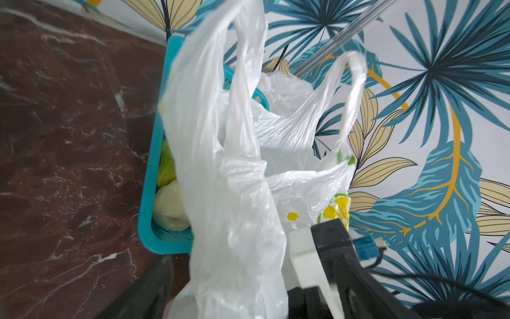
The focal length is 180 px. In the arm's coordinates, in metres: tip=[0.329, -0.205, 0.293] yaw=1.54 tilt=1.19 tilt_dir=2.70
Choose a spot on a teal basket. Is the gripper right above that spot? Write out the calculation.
Teal basket: pixel (163, 242)
Going straight down, the gripper lands at: (123, 270)
Gap right in the image ≈ 0.010 m
Gap up in the image ≈ 0.026 m
Image right, in the arm's axes = (cos(yaw), sin(yaw)) = (cos(1.54), sin(1.54)) = (0.031, 1.000)
Image up, in the arm's axes = (-sin(yaw), cos(yaw)) = (-1.000, 0.031)
Move = gap right × image right + gap up × image up = 0.010 × (0.031, 1.000) + 0.026 × (-1.000, 0.031) = (-0.026, 0.011) m
Target = tip + move = (0.329, -0.205) + (-0.026, 0.011) = (0.303, -0.194) m
Length of the move = √((-0.026)² + 0.011²) = 0.028 m
Lined up (within 0.02 m)? 0.028 ≥ 0.02, so no
